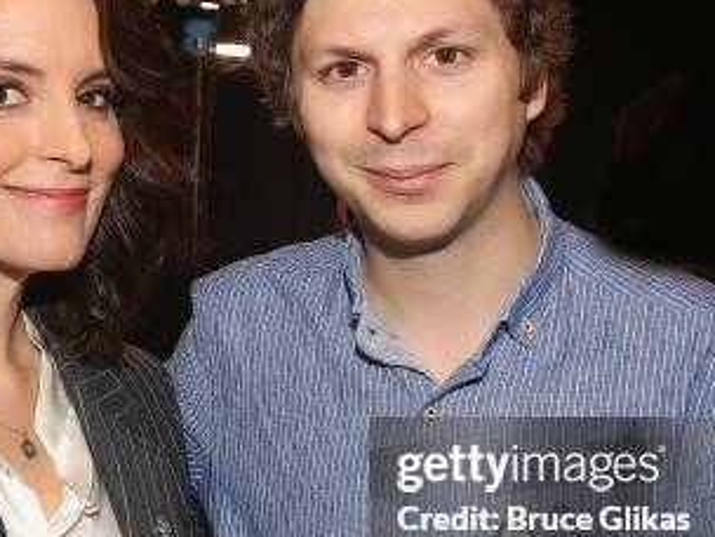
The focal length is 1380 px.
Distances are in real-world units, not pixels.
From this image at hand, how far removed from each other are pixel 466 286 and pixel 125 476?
50cm

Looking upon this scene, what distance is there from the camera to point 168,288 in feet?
9.07

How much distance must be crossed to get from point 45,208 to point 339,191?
0.36 metres

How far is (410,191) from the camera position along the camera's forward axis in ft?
5.33

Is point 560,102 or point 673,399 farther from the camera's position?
point 560,102

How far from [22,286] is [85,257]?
0.21 m

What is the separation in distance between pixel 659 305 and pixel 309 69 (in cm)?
50

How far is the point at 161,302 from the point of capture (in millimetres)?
2724

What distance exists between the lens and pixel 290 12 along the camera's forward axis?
5.87ft

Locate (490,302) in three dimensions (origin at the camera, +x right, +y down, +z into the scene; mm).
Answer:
(161, 42, 1702)

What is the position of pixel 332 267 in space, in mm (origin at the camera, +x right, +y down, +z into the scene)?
(-34, -1, 1858)

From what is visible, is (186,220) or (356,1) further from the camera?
(186,220)

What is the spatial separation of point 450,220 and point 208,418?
0.48 metres

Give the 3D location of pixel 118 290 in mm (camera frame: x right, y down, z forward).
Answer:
(-353, 33, 2016)

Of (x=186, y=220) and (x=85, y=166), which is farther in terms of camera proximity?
(x=186, y=220)

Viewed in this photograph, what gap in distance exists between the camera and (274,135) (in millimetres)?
5713

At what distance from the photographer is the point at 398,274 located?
5.62ft

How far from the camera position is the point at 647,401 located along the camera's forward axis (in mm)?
1624

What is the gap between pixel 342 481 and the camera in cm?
167

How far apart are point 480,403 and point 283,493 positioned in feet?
0.90

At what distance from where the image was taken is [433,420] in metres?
1.66
